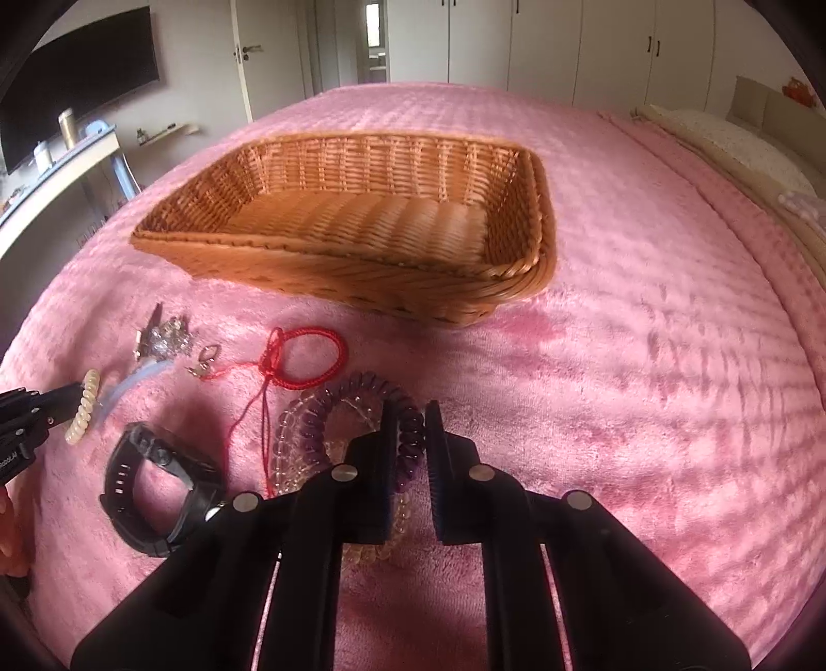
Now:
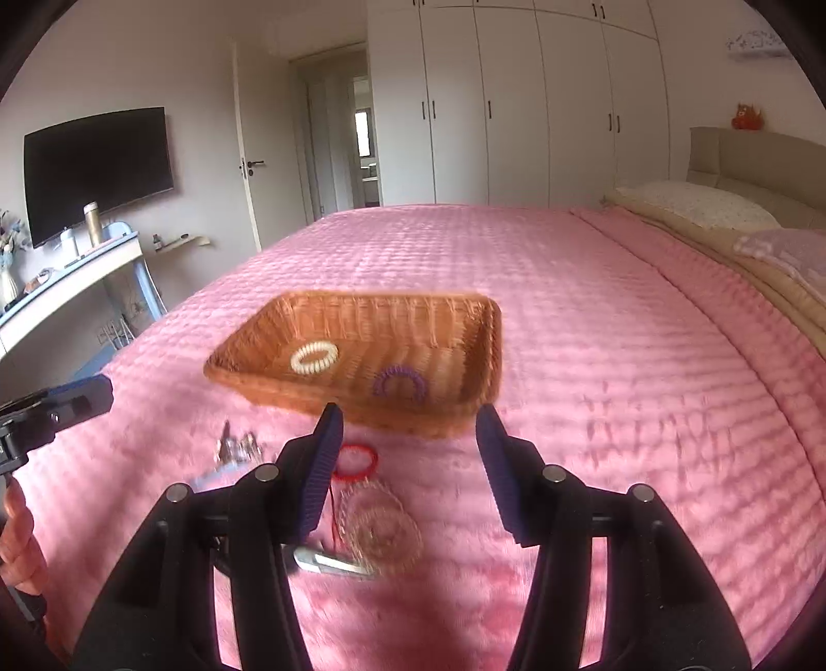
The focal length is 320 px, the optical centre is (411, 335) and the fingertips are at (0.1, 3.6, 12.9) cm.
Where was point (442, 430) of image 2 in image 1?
[452, 310]
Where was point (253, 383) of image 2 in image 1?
[179, 239]
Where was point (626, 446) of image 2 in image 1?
[695, 379]
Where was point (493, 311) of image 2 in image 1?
[531, 159]
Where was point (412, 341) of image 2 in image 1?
[413, 192]
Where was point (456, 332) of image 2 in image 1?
[475, 185]
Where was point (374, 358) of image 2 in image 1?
[359, 209]
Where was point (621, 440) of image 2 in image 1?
[688, 369]
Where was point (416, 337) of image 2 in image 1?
[420, 187]
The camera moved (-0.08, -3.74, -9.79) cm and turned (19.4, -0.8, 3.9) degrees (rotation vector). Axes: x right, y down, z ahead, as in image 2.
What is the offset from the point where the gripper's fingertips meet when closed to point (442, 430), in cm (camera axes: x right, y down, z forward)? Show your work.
Match in image 1: (452, 310)
Lens distortion: small
Without the rotation = (452, 310) rotated by (-19.4, 0.8, -3.9) degrees = (460, 417)
Parallax in x = 460 - 442 = 18 px
Pixels from centre = 460 - 411 = 49 px
Depth = (focal length * move right - pixels from centre * move ahead) / parallax = (320 * (-0.08) - 49 * (-9.79)) / 18 = (-25.6 - (-479.71)) / 18 = 454.11 / 18 = 25.2 cm
Right of the camera ≈ 2.5 cm
Down from the camera ≈ 7.7 cm
Offset = (right, down, depth) - fingertips = (2.5, 7.7, 25.2) - (0.1, 3.6, 12.9) = (2.4, 4.1, 12.3) cm
Would the fingertips close on that exact spot? no
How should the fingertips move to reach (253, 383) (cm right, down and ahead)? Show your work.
Match in image 1: (179, 239)
Lens distortion: too large to triangulate
Depth ≈ 25.4 cm
Right of the camera ≈ -13.9 cm
Down from the camera ≈ 4.2 cm
Offset = (right, down, depth) - fingertips = (-13.9, 4.2, 25.4) - (0.1, 3.6, 12.9) = (-14.0, 0.6, 12.5) cm
Would the fingertips close on that exact spot? no
